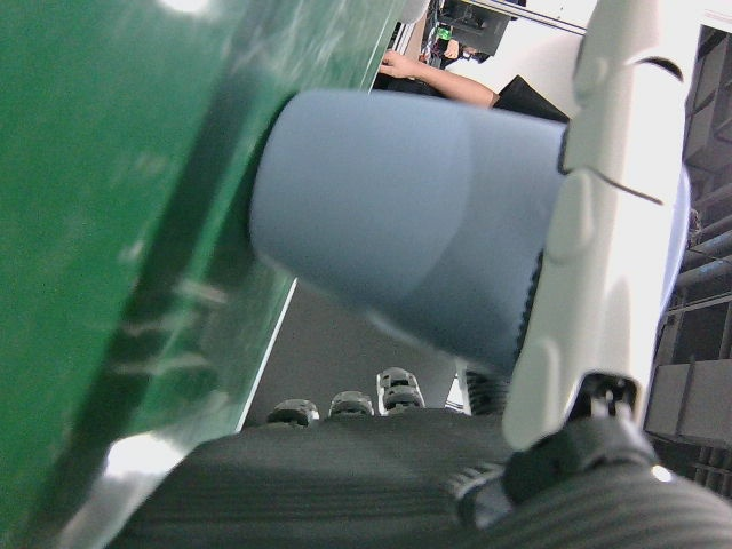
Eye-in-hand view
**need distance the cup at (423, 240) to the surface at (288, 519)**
About 0.057 metres

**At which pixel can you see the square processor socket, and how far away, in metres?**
No square processor socket visible

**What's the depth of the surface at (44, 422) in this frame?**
About 0.067 metres

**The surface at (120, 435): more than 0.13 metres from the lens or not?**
No

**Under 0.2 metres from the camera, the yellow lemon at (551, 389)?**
Not in frame

